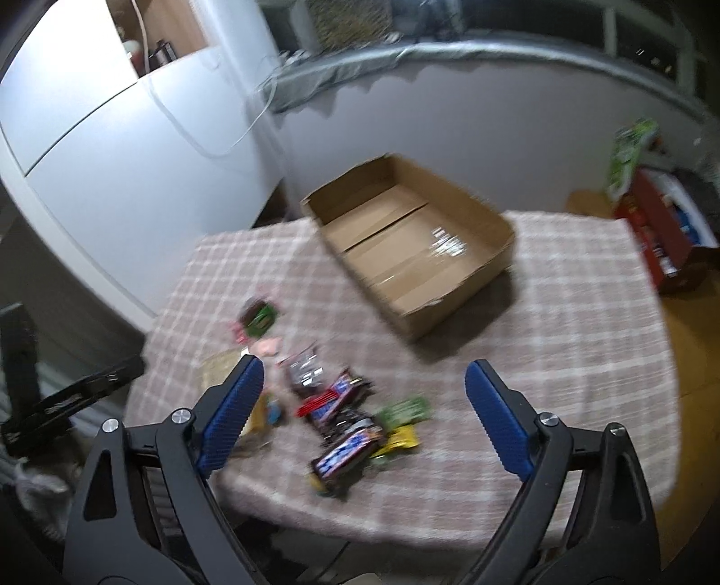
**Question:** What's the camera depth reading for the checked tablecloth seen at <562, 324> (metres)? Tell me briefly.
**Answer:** Roughly 0.248 metres.

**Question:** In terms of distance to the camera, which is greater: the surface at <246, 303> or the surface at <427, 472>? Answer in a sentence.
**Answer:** It's the surface at <246, 303>.

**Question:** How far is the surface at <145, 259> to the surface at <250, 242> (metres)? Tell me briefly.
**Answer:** Estimated: 0.224 metres.

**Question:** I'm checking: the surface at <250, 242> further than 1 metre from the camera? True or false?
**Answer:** False

